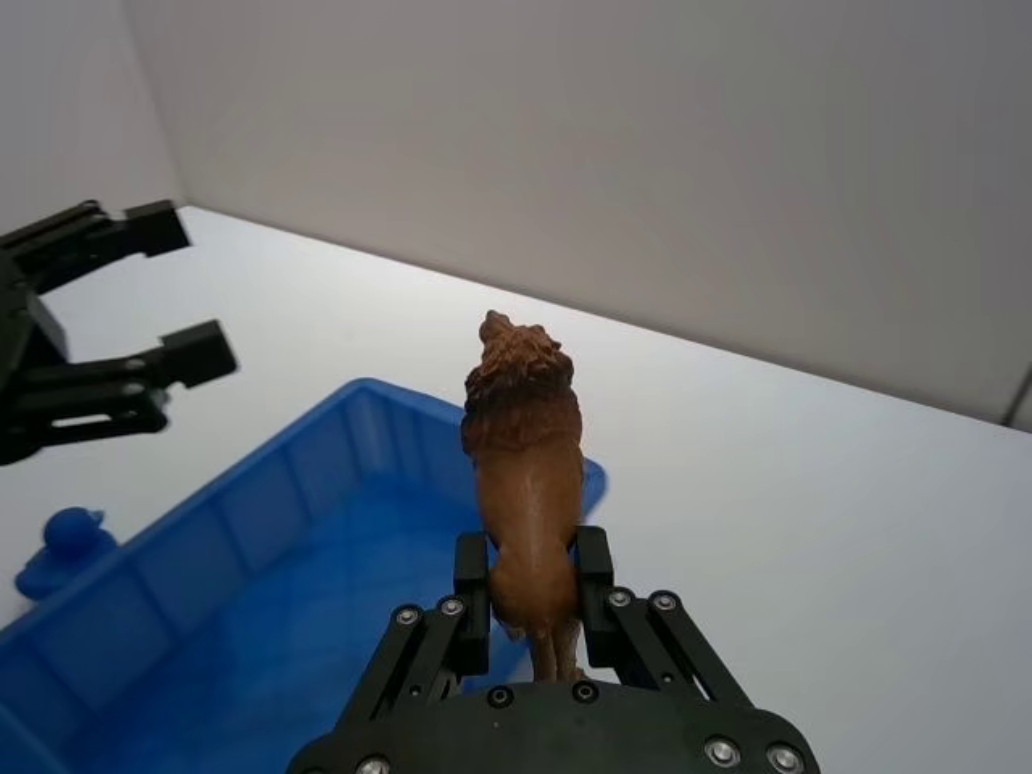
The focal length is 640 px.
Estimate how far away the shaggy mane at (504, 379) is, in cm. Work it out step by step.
Physical span ≈ 2.9 cm
Edges: (467, 384), (572, 371)
Apparent span = √((572 - 467)² + (384 - 371)²) = 106 px
Depth = focal length × physical span / apparent span = 640 × 2.9 / 106 = 17.5 cm
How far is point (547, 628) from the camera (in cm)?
15.5
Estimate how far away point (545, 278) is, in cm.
61.2
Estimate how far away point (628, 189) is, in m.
0.517
